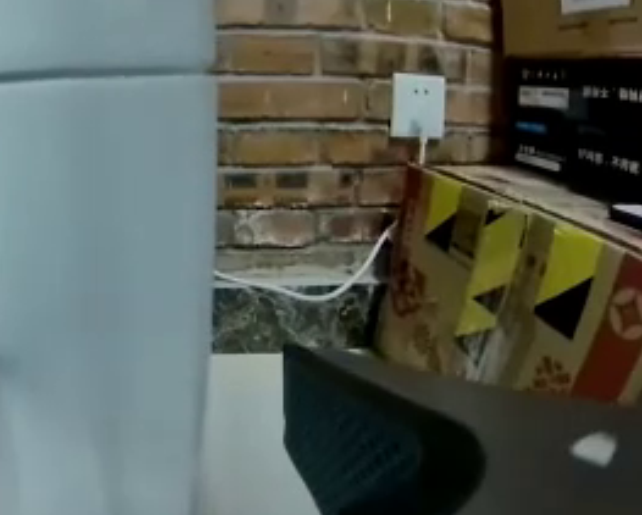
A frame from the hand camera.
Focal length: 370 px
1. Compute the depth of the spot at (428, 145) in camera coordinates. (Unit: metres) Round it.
0.57m.
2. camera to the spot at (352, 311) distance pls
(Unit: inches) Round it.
24in.
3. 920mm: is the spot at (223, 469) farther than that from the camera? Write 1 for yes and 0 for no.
0
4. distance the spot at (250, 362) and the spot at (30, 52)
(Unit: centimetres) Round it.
56cm.
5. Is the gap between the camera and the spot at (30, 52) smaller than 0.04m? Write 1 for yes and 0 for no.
0
